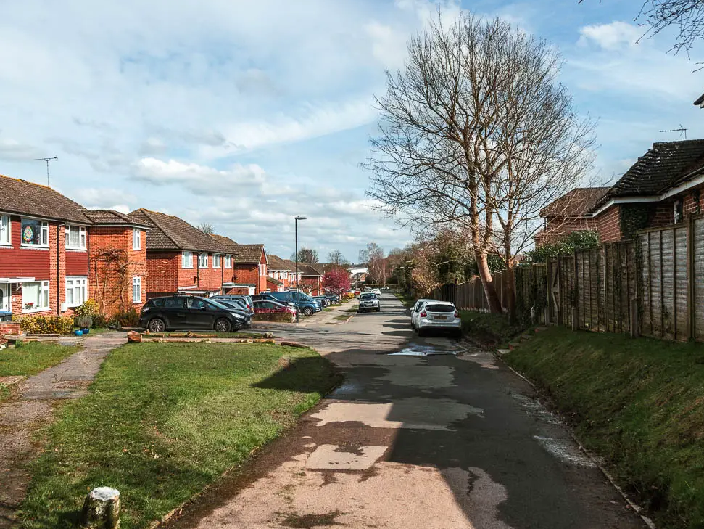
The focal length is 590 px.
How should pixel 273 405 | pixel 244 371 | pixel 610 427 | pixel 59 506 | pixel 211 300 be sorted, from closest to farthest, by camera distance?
pixel 59 506
pixel 610 427
pixel 273 405
pixel 244 371
pixel 211 300

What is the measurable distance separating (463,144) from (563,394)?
577 inches

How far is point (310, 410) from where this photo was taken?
10662 mm

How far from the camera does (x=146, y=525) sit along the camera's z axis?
16.9 feet

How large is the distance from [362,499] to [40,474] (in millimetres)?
3274

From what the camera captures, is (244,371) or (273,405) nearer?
(273,405)

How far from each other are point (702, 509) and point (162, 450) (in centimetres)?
558

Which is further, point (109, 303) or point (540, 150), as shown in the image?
point (109, 303)

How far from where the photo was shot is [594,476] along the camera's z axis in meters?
6.95

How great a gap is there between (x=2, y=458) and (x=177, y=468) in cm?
191

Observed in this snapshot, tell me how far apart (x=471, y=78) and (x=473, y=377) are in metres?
13.3

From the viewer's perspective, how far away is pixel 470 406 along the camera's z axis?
1105 centimetres

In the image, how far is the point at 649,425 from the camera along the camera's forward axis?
7.39m

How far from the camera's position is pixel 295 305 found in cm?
4303

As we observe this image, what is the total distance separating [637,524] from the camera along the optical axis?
5538 mm

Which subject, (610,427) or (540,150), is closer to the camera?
(610,427)

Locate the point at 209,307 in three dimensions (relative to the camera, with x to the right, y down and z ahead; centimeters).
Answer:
(-654, 196, 2719)

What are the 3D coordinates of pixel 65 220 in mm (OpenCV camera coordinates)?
(-13792, -2131, 28535)

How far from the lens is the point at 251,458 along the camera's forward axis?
746cm

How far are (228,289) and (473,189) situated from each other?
114 ft

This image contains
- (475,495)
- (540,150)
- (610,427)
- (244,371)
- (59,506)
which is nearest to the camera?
(59,506)

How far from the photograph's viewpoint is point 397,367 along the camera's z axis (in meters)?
16.5

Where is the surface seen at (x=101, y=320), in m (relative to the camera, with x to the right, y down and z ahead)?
(-12.33, 2.74, 29.16)
